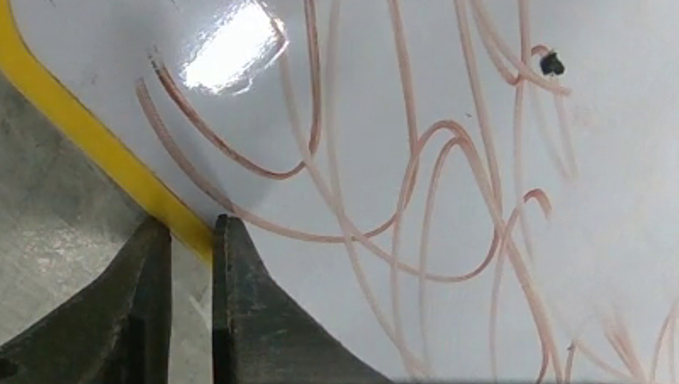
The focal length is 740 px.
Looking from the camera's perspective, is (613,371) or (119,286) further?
(613,371)

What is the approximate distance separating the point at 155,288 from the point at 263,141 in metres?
0.051

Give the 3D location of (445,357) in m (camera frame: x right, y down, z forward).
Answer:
(0.026, 0.042, 0.198)

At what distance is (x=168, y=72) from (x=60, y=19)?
2.2 centimetres

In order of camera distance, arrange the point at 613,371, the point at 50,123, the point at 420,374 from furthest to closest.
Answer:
the point at 613,371
the point at 420,374
the point at 50,123

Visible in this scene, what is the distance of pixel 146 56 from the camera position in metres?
0.128

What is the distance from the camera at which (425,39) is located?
14.6 cm

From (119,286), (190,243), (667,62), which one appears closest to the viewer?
(119,286)

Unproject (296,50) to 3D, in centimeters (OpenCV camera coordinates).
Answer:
(-0.8, -2.7, 13.8)

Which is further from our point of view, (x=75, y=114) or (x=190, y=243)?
(x=190, y=243)

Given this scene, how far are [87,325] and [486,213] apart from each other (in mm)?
112

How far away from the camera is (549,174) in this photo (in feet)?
0.582

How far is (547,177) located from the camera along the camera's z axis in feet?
0.583

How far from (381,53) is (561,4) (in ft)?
0.128

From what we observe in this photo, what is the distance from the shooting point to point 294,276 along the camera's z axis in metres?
0.167

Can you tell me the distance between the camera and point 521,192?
17.8 cm

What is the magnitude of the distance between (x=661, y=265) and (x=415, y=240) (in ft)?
0.247

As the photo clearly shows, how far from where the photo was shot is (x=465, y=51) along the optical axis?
15.1 centimetres

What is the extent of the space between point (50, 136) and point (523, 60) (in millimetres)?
97

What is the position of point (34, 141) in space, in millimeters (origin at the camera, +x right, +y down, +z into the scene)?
(-57, -9, 130)

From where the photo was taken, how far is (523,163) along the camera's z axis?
0.173m

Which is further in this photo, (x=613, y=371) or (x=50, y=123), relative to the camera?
(x=613, y=371)

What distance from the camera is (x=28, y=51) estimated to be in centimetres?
12.1
